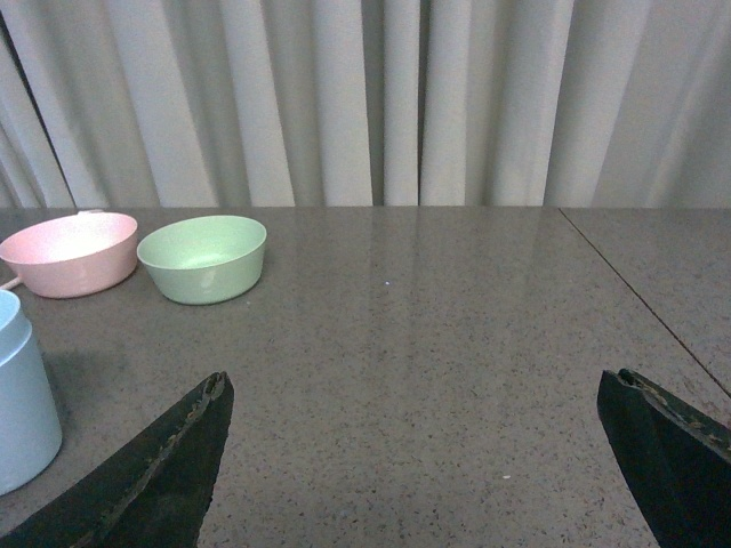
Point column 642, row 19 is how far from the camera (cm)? About 51.0 centimetres.
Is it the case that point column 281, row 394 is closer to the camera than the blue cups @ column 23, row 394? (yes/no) No.
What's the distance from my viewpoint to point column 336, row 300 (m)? About 0.413 metres.
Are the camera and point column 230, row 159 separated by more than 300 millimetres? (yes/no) Yes.
